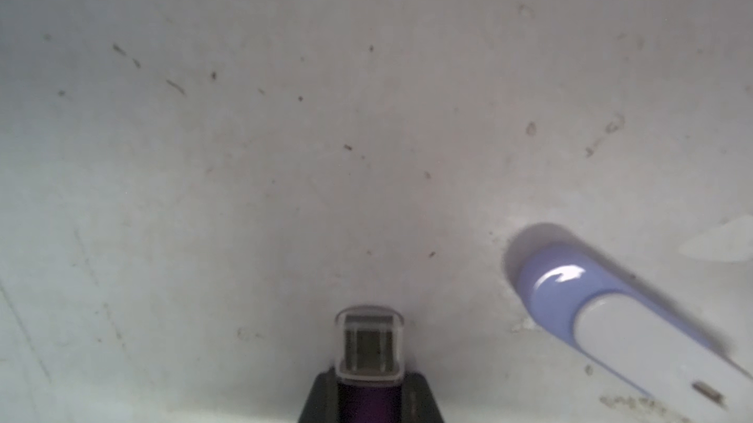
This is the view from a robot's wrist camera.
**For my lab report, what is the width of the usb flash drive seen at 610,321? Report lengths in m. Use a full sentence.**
In reality, the usb flash drive seen at 610,321 is 0.017 metres wide.

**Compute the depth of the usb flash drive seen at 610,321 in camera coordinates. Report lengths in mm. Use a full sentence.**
Along the camera's viewing axis, the usb flash drive seen at 610,321 is 77 millimetres out.

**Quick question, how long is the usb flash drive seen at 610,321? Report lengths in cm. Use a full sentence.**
The longest visible dimension of the usb flash drive seen at 610,321 is 5.8 centimetres.

